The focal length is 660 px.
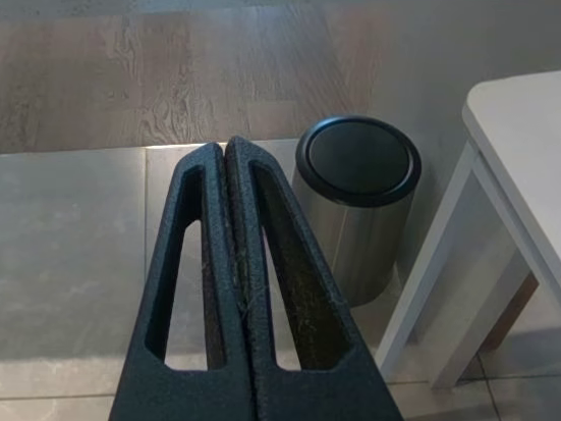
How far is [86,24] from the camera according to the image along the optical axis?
5.717 feet

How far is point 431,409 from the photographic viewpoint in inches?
45.81

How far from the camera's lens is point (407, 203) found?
3.635 ft

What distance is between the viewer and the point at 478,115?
55.3cm

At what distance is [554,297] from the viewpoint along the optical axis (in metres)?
0.51

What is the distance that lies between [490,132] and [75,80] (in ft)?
4.25

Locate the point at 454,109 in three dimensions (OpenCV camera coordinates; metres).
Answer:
(0.248, -0.148, 1.001)

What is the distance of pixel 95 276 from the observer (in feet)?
4.12

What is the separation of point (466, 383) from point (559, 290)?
74.2cm

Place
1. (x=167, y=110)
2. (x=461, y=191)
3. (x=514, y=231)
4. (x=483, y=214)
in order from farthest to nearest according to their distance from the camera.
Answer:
1. (x=167, y=110)
2. (x=483, y=214)
3. (x=461, y=191)
4. (x=514, y=231)

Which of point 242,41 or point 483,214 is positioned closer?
point 483,214

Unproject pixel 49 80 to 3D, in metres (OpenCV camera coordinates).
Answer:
(-0.602, -0.336, 1.592)

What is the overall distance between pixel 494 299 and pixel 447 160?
22.2cm

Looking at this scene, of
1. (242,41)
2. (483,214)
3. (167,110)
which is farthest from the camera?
(242,41)

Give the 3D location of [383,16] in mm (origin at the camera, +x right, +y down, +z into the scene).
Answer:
(274, -538, 1855)

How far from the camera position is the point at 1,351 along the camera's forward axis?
114.0cm

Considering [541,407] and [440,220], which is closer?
[440,220]

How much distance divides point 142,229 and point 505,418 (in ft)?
2.46

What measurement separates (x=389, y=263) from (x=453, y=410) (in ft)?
0.88

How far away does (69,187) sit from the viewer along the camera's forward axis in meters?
1.39

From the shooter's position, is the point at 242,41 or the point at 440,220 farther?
the point at 242,41

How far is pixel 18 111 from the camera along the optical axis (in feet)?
4.96

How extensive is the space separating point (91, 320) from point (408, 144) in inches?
25.95
